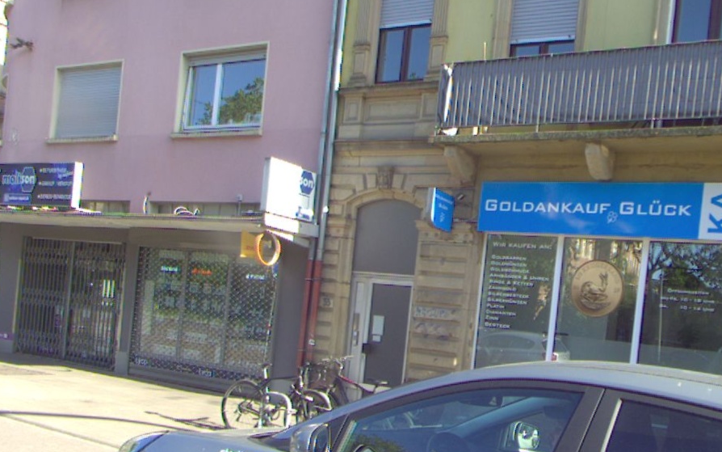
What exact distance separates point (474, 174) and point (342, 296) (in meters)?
3.03

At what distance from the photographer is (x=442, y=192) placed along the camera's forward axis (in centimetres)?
1217

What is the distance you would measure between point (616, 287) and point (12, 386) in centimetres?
933

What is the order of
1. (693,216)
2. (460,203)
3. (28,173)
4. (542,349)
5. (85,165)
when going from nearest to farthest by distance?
1. (693,216)
2. (542,349)
3. (460,203)
4. (28,173)
5. (85,165)

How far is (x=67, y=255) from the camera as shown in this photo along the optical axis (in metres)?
17.8

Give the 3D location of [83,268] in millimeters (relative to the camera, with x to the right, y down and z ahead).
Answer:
(-5800, 897, 17263)

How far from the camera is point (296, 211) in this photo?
1314cm

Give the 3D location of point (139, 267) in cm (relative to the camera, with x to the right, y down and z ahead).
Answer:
(-432, 81, 1607)

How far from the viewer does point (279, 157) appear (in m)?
14.4

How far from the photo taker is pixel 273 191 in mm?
12678

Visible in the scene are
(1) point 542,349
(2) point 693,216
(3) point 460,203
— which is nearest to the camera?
(2) point 693,216

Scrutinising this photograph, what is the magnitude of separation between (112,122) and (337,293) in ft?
22.7

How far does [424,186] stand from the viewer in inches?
494

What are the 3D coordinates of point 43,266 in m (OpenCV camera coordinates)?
(-7.19, 0.94, 18.75)

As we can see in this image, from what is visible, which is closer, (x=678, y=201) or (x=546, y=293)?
(x=678, y=201)

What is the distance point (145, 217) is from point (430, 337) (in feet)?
22.7

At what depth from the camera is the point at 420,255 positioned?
40.7 ft

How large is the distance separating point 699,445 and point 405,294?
10.5m

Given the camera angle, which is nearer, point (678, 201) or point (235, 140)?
point (678, 201)

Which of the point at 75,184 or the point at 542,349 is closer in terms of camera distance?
the point at 542,349

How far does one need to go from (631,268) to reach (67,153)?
11972 millimetres

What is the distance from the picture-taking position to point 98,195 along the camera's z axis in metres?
17.2

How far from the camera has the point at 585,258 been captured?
42.7 feet
